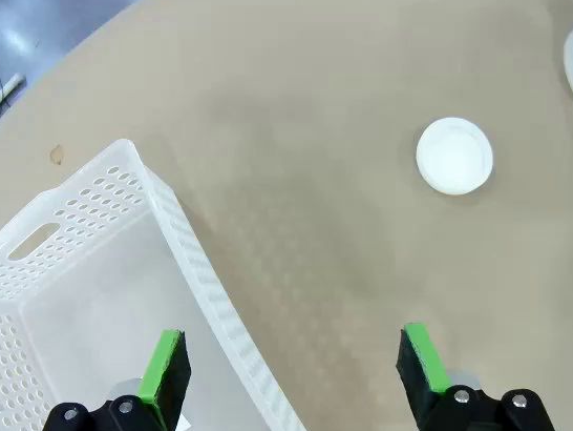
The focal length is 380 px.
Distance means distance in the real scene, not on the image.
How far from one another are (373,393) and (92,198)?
22.3 cm

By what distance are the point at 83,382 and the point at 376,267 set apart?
0.799ft

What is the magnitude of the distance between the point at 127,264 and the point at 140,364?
7.5cm

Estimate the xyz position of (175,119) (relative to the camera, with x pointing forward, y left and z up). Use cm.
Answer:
(27.8, 8.5, 7.4)

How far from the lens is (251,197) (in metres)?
0.261

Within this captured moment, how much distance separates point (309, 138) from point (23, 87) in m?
1.679

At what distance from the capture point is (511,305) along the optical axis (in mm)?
227

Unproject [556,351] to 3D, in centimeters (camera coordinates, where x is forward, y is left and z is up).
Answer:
(21.6, -19.8, -9.8)

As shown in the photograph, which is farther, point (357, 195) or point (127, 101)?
point (127, 101)

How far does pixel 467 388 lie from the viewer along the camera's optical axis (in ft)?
0.302

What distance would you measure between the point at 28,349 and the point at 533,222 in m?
0.413

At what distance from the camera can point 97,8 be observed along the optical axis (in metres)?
1.338

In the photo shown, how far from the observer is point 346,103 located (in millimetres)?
264

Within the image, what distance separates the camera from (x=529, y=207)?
236 millimetres

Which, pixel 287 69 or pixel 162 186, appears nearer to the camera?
pixel 162 186

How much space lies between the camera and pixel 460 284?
0.769 feet

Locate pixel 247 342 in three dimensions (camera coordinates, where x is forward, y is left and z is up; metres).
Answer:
(0.230, 0.025, -0.080)

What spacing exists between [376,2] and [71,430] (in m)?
0.332

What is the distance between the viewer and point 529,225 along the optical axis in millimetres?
234

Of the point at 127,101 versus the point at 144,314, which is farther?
the point at 127,101

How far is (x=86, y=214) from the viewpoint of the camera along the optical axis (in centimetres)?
23.4
